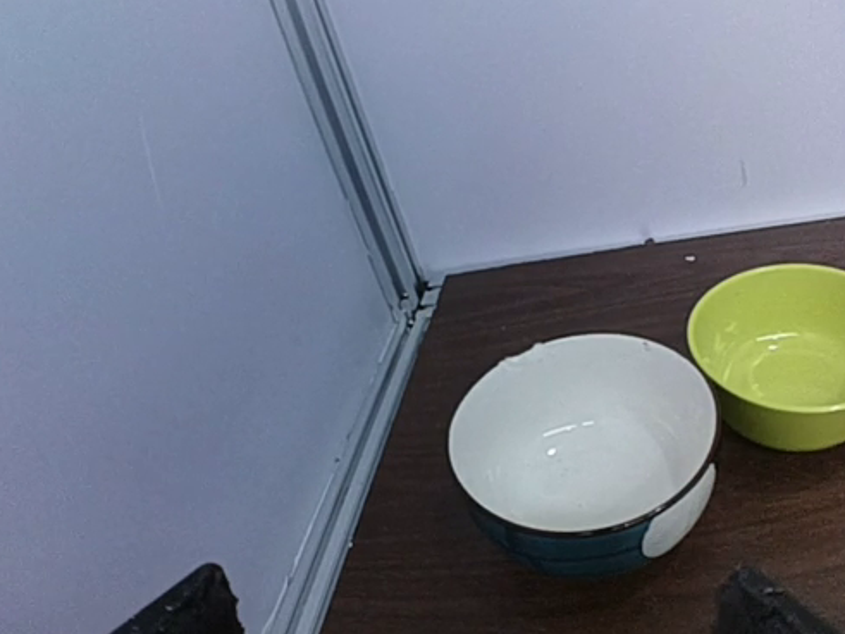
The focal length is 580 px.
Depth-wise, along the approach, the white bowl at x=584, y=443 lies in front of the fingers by 6.1 in.
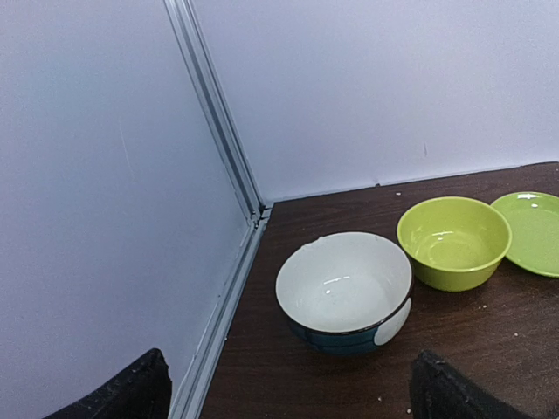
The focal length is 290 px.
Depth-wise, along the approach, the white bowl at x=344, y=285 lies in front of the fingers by 6.1 in.
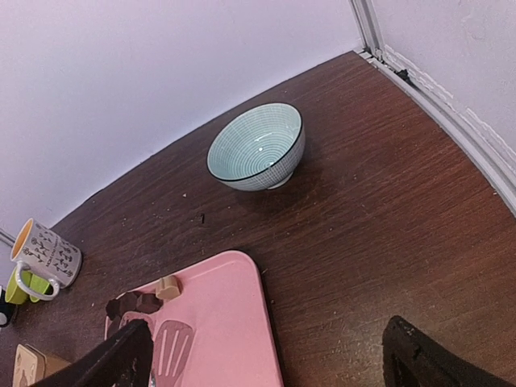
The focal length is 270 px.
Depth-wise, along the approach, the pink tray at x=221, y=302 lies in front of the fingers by 4.7 in.
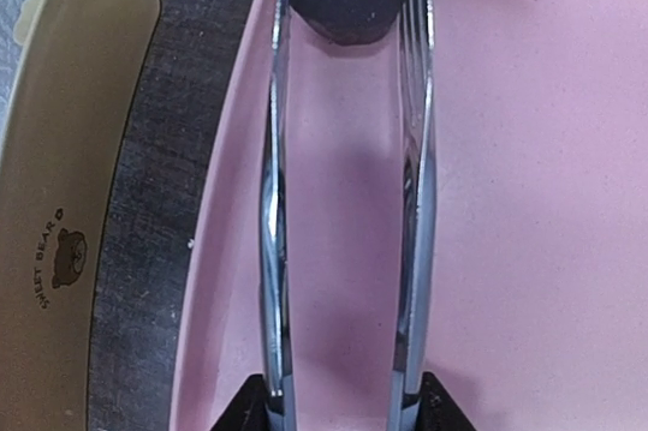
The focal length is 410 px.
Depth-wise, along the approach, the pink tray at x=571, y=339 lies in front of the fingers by 0.5 in.
